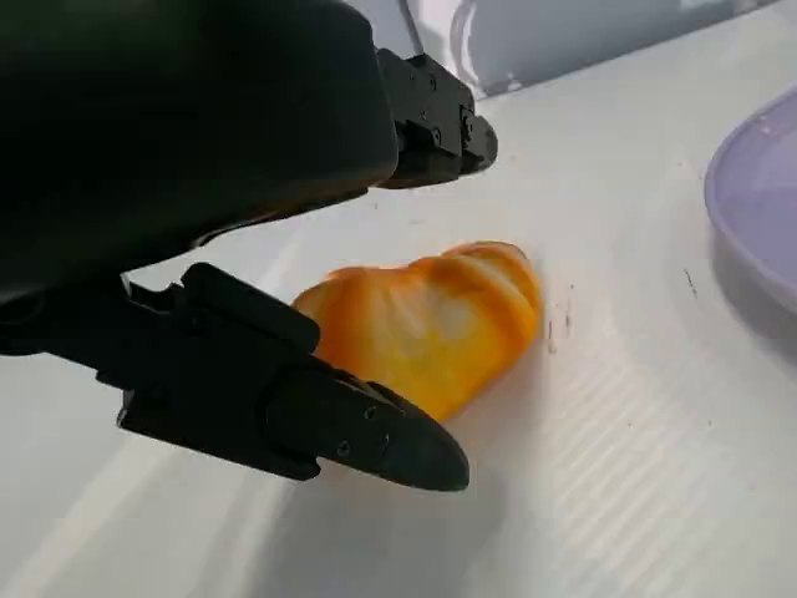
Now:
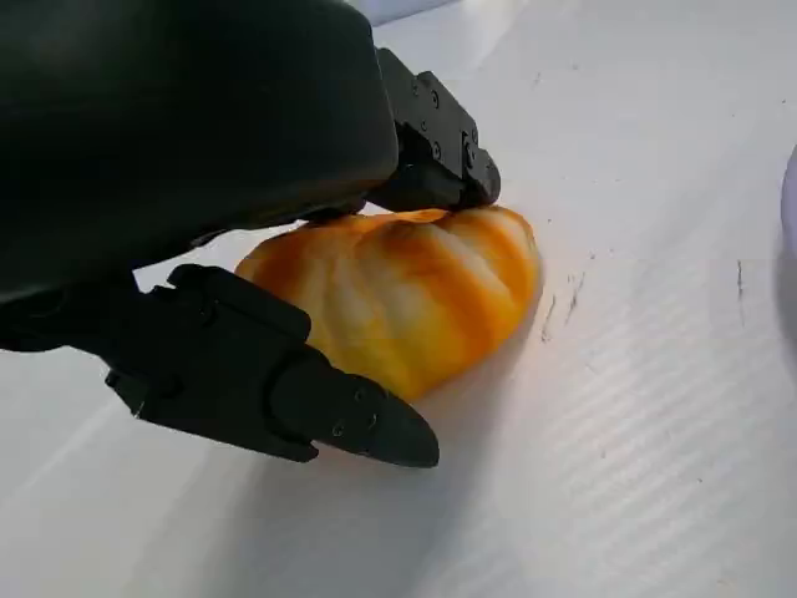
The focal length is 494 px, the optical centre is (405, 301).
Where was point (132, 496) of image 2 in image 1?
[170, 581]
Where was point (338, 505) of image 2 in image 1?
[401, 529]
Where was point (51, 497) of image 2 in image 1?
out of view
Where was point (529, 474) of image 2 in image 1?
[569, 459]
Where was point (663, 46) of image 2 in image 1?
[574, 147]
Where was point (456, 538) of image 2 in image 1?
[522, 525]
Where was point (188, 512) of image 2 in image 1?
[241, 578]
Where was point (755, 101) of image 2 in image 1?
[654, 175]
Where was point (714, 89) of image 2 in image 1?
[622, 171]
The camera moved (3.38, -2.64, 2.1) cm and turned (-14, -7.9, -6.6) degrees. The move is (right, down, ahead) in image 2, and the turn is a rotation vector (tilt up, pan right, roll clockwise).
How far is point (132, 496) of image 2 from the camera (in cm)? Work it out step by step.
Match in image 1: (170, 581)
Lens distortion: small
With the camera's turn undone = (170, 581) rotated by (14, 7.9, 6.6) degrees = (246, 408)
Disparity in x = 246 - 132 = 114 px
Pixels from centre = 246 - 405 = -159 px
Depth = (focal length * move right - pixels from centre * move ahead) / disparity = (494 * 3.38 - (-159) * 2.1) / 114 = (1669.72 - (-333.9)) / 114 = 2003.62 / 114 = 17.6 cm
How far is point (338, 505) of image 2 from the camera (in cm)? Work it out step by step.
Match in image 1: (401, 529)
Lens distortion: small
With the camera's turn undone = (401, 529) rotated by (14, 7.9, 6.6) degrees = (450, 398)
Disparity in x = 450 - 338 = 112 px
Pixels from centre = 450 - 405 = 45 px
Depth = (focal length * move right - pixels from centre * move ahead) / disparity = (494 * 3.38 - 45 * 2.1) / 112 = (1669.72 - 94.5) / 112 = 1575.22 / 112 = 14.1 cm
